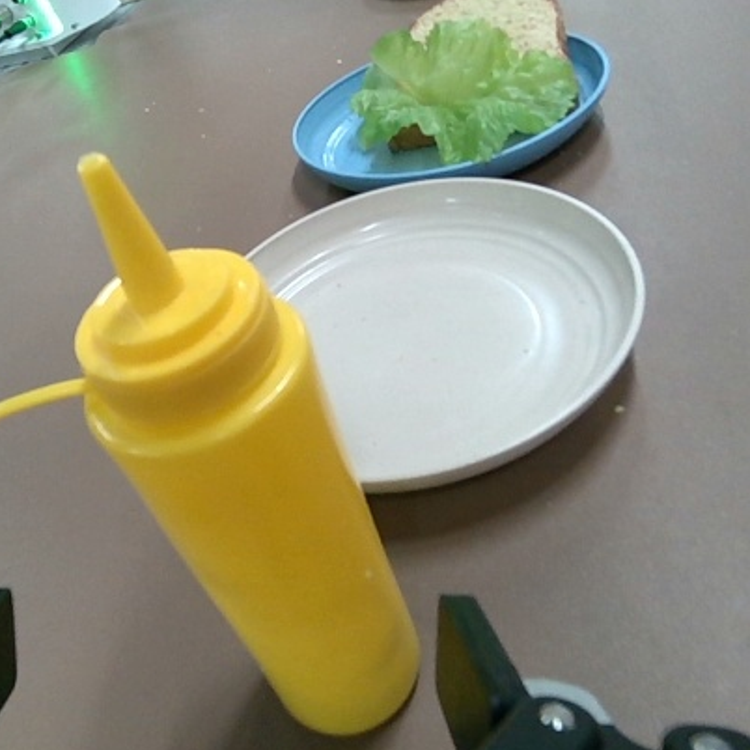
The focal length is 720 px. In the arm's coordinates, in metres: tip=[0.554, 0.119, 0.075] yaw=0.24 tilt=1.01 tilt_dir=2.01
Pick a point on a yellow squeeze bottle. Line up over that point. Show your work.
Yellow squeeze bottle: at (208, 409)
Where the gripper would land: (233, 609)
Gap right in the picture: about 0.018 m, after correcting for the viewing angle (in raw pixels, the point is left of the landing spot)
Gap up in the picture: about 0.005 m
Picture right, in the arm's axes = (cos(yaw), sin(yaw)) = (cos(0.24), sin(0.24)) = (0.971, 0.238)
Picture up, in the arm's axes = (-sin(yaw), cos(yaw)) = (-0.238, 0.971)
Move = gap right * picture right + gap up * picture up = 0.018 * (0.971, 0.238) + 0.005 * (-0.238, 0.971) = (0.016, 0.009) m
New position = tip + move = (0.554, 0.119) + (0.016, 0.009) = (0.570, 0.128) m
Distance to move = sqrt(0.016^2 + 0.009^2) = 0.018 m
Lined up before the move (within 0.02 m)? 0.018 < 0.02, so yes
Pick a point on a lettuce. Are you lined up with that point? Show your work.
Lettuce: at (469, 90)
Where the gripper would land: (233, 609)
Gap right in the picture: about 0.121 m
Gap up in the picture: about 0.343 m
Picture right, in the arm's axes = (cos(yaw), sin(yaw)) = (cos(0.24), sin(0.24)) = (0.971, 0.238)
Picture up, in the arm's axes = (-sin(yaw), cos(yaw)) = (-0.238, 0.971)
Move = gap right * picture right + gap up * picture up = 0.121 * (0.971, 0.238) + 0.343 * (-0.238, 0.971) = (0.036, 0.362) m
New position = tip + move = (0.554, 0.119) + (0.036, 0.362) = (0.590, 0.481) m
Distance to move = sqrt(0.036^2 + 0.362^2) = 0.364 m
Lined up (within 0.02 m)? 0.364 >= 0.02, so no
